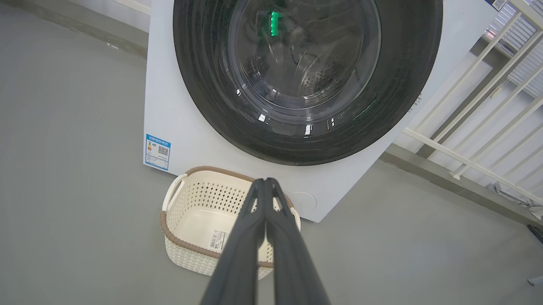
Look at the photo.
**Question:** Tell me the distance from the viewpoint to the white railing @ (467, 160). A rough figure will do.
**Answer:** 130 cm

**Question:** So is the spot at (373, 213) further from the camera than 200 cm, would you say?
**Answer:** no

**Question:** Check whether the spot at (71, 256) lies at a greater depth than the spot at (425, 205).
**Answer:** no

**Question:** How far off is the spot at (373, 213) from the basket @ (190, 248)? A rough figure will do.
**Answer:** 76 cm

**Question:** What's the depth to the spot at (106, 31)? A rough figure will do.
**Answer:** 96 cm

**Question:** Is the basket @ (190, 248) less than 20 cm away from where the picture was taken?
**Answer:** no

